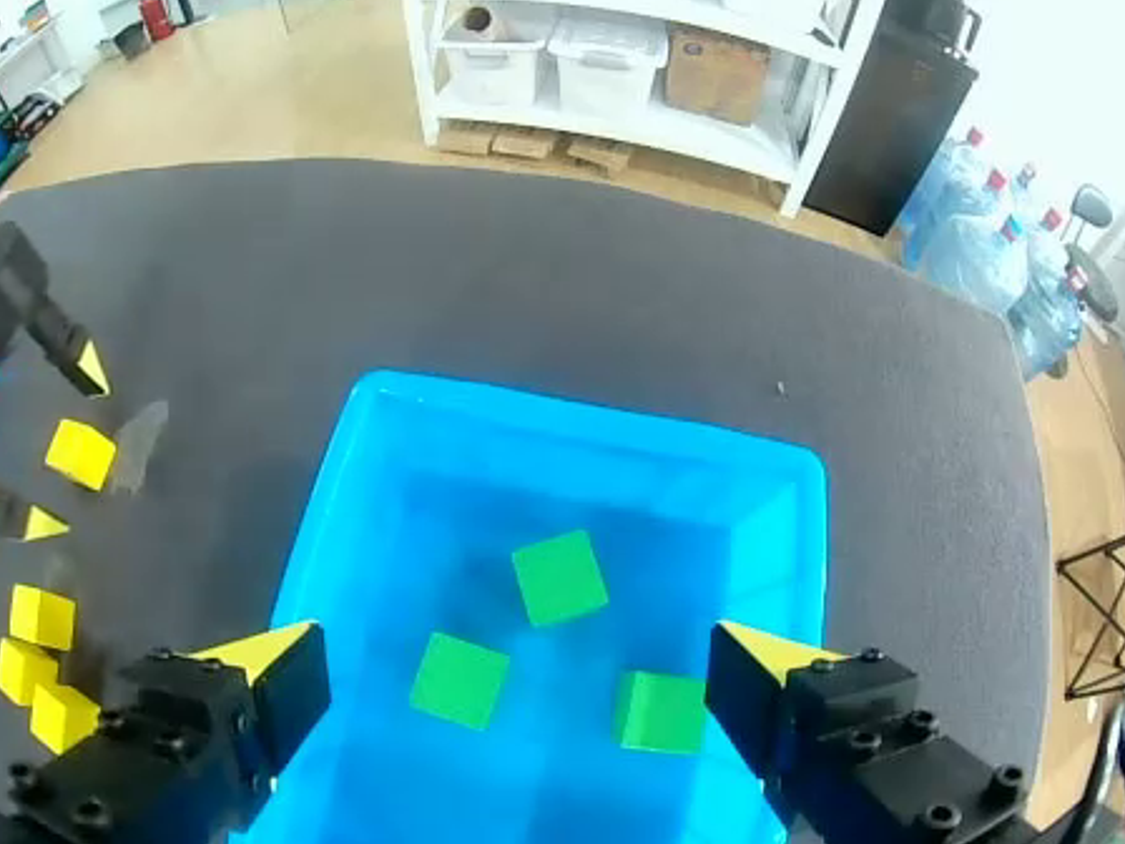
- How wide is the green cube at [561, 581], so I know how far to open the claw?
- 2.9 cm
